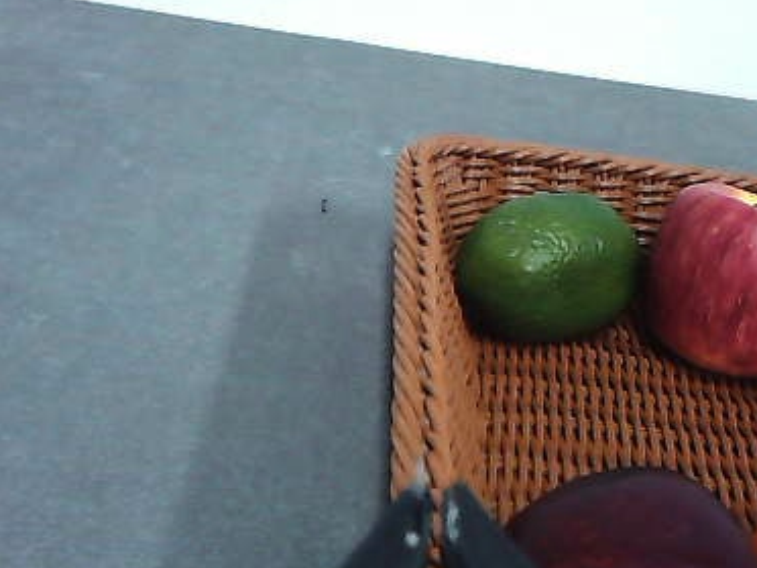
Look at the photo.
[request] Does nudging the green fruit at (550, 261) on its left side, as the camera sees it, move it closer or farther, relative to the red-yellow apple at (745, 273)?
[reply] closer
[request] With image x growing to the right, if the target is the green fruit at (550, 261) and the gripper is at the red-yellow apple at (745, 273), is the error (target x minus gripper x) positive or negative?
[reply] negative
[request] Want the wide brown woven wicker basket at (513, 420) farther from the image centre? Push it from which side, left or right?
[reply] left
